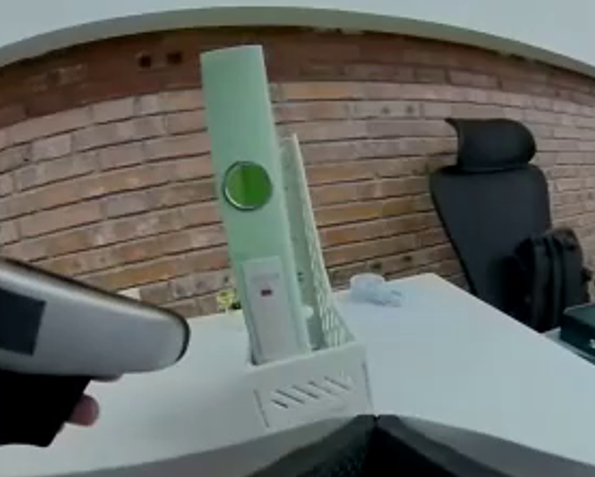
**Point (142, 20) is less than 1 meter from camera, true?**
Yes

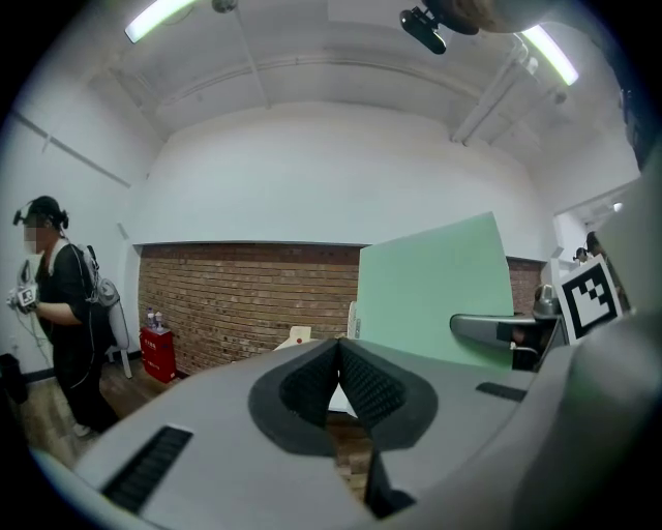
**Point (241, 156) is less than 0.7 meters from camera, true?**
No

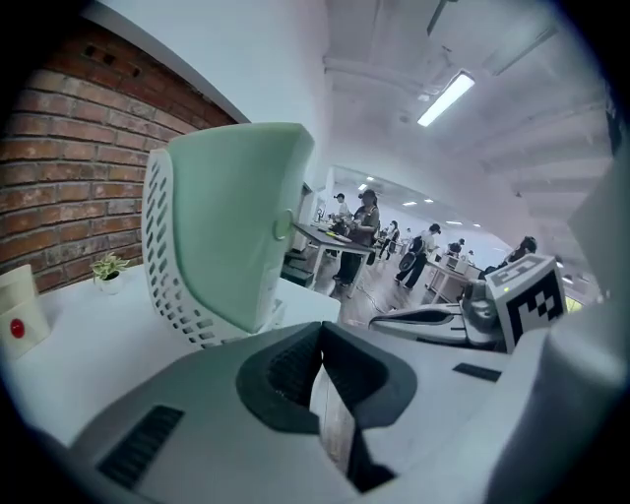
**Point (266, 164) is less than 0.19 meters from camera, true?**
Yes

